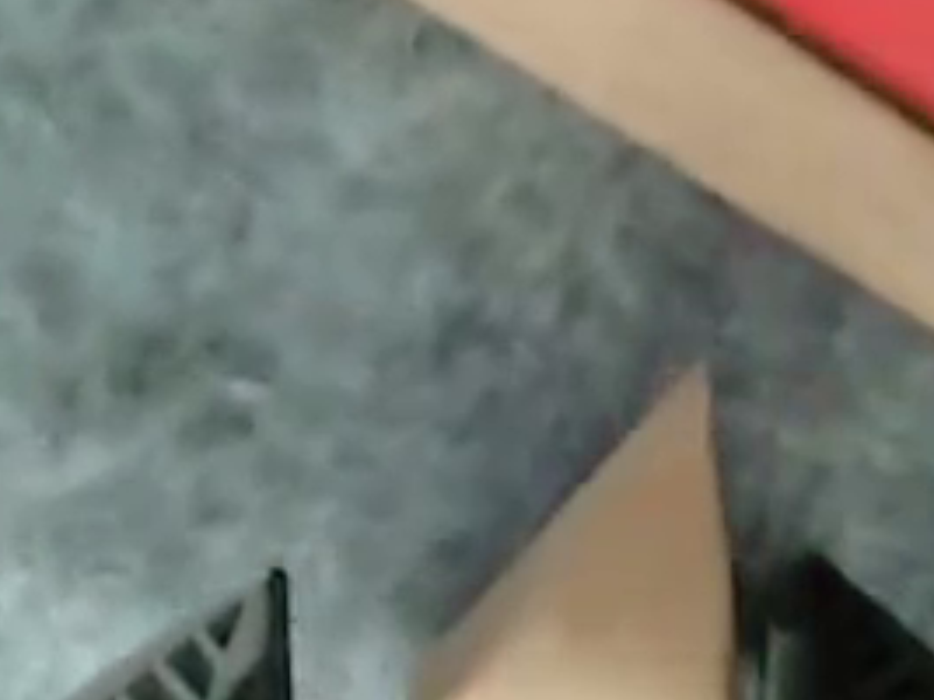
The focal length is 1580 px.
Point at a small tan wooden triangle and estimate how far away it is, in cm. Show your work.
Location: (578, 691)
Endpoints: (420, 690), (733, 660)
Size in pixels = √((733 - 420)² + (690 - 660)²) = 314 px
Physical size ≈ 2.5 cm
Depth = focal length × physical size / size in pixels = 1580 × 2.5 / 314 = 12.6 cm
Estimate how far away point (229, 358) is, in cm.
12.5
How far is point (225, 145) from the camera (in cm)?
11.7
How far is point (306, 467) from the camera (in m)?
0.128
